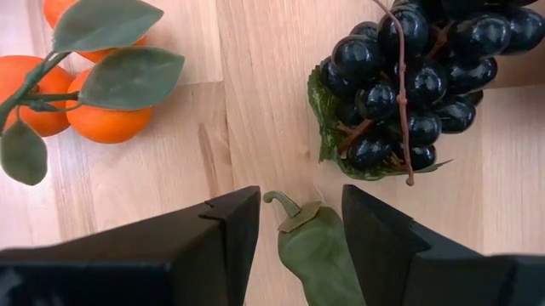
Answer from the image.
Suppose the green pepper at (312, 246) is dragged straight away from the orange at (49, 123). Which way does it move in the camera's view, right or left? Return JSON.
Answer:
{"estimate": "right"}
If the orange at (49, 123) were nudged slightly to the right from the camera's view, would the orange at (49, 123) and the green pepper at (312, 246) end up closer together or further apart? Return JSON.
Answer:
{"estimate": "closer together"}
